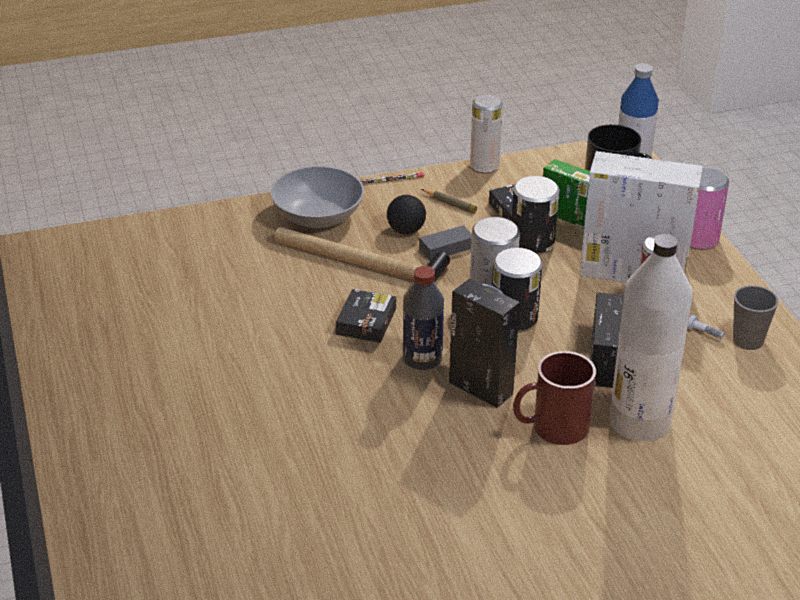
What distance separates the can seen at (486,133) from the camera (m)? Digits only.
2.52
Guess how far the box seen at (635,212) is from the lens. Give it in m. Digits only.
2.24
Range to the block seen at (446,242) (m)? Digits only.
2.37
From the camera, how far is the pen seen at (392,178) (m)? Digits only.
2.55
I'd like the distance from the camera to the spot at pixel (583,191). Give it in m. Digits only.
2.40
